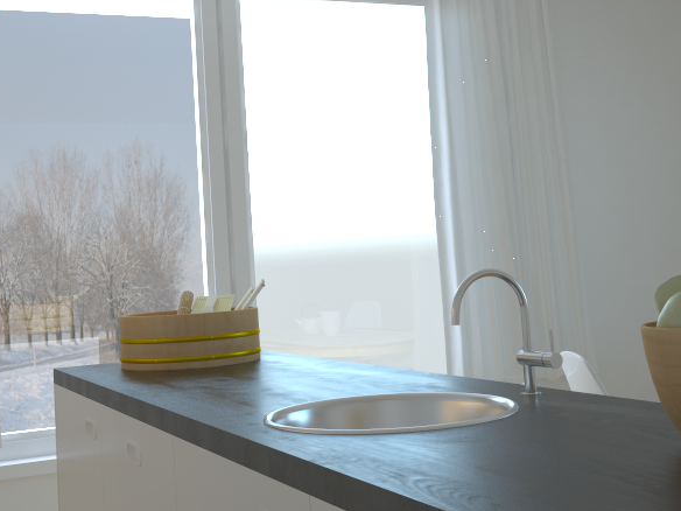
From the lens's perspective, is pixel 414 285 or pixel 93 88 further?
pixel 414 285

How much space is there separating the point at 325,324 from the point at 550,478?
342 cm

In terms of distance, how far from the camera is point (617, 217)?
5.09m

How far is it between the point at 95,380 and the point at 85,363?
5.39ft

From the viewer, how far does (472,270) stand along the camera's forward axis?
15.1ft

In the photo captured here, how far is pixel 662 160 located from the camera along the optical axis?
17.2ft

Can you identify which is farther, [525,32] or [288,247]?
[525,32]

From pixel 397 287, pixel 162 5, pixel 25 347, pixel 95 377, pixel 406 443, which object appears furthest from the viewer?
pixel 397 287

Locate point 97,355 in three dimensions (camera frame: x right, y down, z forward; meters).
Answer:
(-0.95, 0.39, 4.08)

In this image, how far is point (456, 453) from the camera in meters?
1.28

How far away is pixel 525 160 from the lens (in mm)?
4790

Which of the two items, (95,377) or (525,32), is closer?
(95,377)

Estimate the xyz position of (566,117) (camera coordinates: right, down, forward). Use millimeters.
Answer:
(1094, -671, 4982)

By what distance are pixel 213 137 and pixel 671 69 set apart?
2489mm

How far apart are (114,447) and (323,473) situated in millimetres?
1116

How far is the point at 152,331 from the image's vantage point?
266 centimetres

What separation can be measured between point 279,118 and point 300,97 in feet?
0.46

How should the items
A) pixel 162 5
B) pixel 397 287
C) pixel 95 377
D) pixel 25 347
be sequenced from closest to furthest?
pixel 95 377 < pixel 25 347 < pixel 162 5 < pixel 397 287

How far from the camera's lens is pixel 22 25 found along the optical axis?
399cm

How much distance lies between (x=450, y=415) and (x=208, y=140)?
2.68 metres

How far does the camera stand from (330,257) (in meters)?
4.52

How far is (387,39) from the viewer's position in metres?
4.69

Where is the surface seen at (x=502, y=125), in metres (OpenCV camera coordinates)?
(0.74, -0.60, 4.71)
